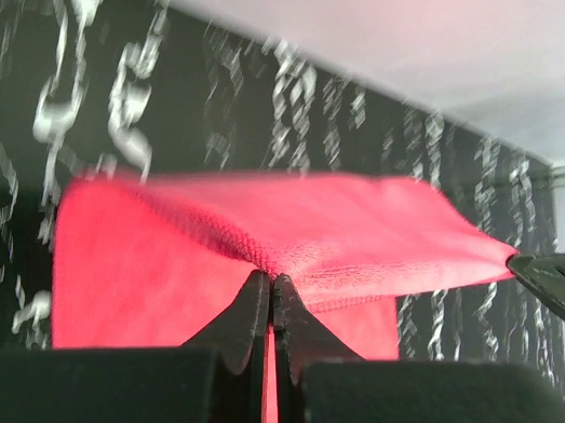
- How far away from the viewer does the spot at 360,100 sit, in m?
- 0.40 metres from the camera.
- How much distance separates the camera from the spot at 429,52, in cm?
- 36 centimetres from the camera.
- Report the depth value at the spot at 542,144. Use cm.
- Estimated at 63 centimetres.
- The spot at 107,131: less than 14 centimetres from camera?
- No.
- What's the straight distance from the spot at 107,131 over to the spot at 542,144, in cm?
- My estimate is 62 centimetres.
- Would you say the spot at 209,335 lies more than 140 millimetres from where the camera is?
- No.
